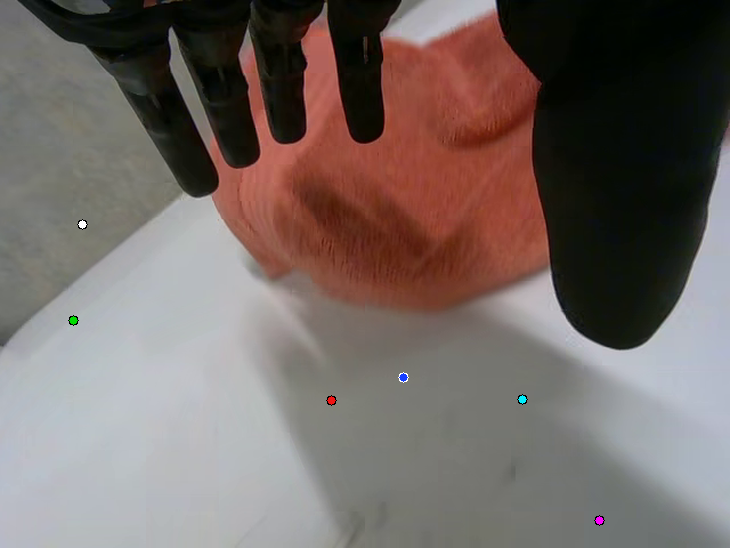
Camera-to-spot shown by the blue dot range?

0.163 metres

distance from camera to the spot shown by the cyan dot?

0.134 metres

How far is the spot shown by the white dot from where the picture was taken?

0.572 metres

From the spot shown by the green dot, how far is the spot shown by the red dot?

0.396 metres

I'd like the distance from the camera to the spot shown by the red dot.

0.172 metres

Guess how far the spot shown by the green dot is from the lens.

0.450 metres

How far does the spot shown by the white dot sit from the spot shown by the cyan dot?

0.610 metres

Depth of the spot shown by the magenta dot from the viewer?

0.101 metres

